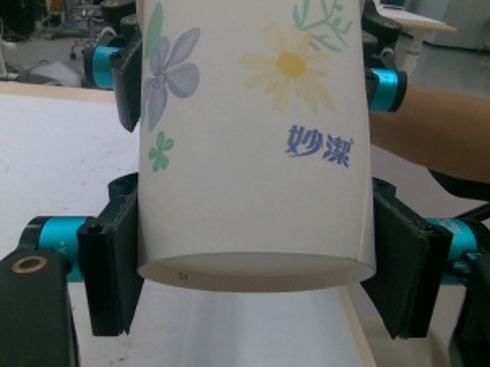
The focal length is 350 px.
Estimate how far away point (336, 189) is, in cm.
6.4
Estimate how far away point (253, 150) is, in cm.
6.1
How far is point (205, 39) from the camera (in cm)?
6.5
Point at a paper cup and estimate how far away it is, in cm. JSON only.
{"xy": [257, 211], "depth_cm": 6.1}
